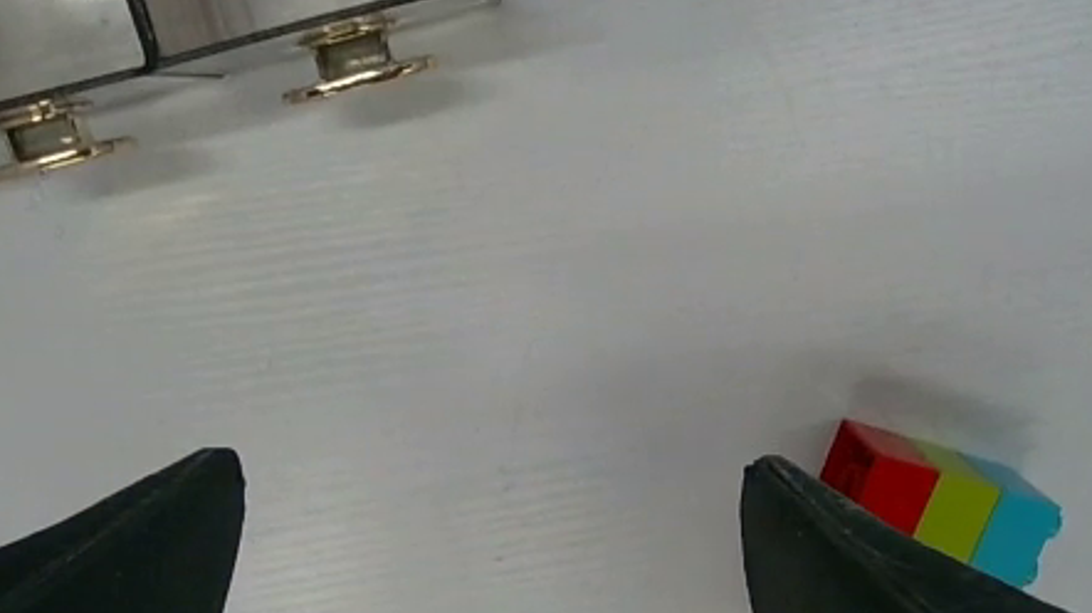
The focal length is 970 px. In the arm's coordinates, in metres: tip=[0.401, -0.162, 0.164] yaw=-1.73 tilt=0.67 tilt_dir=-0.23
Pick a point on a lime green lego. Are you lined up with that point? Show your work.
Lime green lego: pixel (964, 498)
Where the gripper would land if lowered vertically: (475, 319)
Offset right in the image ≈ 0.137 m
Offset up in the image ≈ -0.046 m
Image right, in the arm's axes = (cos(yaw), sin(yaw)) = (cos(-1.73), sin(-1.73)) = (-0.159, -0.987)
Image up, in the arm's axes = (-sin(yaw), cos(yaw)) = (0.987, -0.159)
Move = offset right × image right + offset up × image up = 0.137 × (-0.159, -0.987) + (-0.046) × (0.987, -0.159) = (-0.067, -0.128) m
New position = tip + move = (0.401, -0.162) + (-0.067, -0.128) = (0.334, -0.290) m
Length of the move = √((-0.067)² + (-0.128)²) = 0.144 m
Lined up (within 0.02 m)? 0.144 ≥ 0.02, so no
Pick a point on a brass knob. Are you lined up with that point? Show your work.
Brass knob: pixel (48, 137)
Where the gripper would land if lowered vertically: (475, 319)
Offset right in the image ≈ -0.106 m
Offset up in the image ≈ 0.052 m
Image right, in the arm's axes = (cos(yaw), sin(yaw)) = (cos(-1.73), sin(-1.73)) = (-0.159, -0.987)
Image up, in the arm's axes = (-sin(yaw), cos(yaw)) = (0.987, -0.159)
Move = offset right × image right + offset up × image up = -0.106 × (-0.159, -0.987) + 0.052 × (0.987, -0.159) = (0.068, 0.096) m
New position = tip + move = (0.401, -0.162) + (0.068, 0.096) = (0.469, -0.066) m
Length of the move = √(0.068² + 0.096²) = 0.118 m
Lined up (within 0.02 m)? 0.118 ≥ 0.02, so no
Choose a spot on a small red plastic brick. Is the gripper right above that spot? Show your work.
Small red plastic brick: pixel (878, 470)
Where the gripper would land if lowered vertically: (475, 319)
Offset right in the image ≈ 0.111 m
Offset up in the image ≈ -0.038 m
Image right, in the arm's axes = (cos(yaw), sin(yaw)) = (cos(-1.73), sin(-1.73)) = (-0.159, -0.987)
Image up, in the arm's axes = (-sin(yaw), cos(yaw)) = (0.987, -0.159)
Move = offset right × image right + offset up × image up = 0.111 × (-0.159, -0.987) + (-0.038) × (0.987, -0.159) = (-0.055, -0.104) m
New position = tip + move = (0.401, -0.162) + (-0.055, -0.104) = (0.346, -0.266) m
Length of the move = √((-0.055)² + (-0.104)²) = 0.118 m
Lined up (within 0.02 m)? 0.118 ≥ 0.02, so no
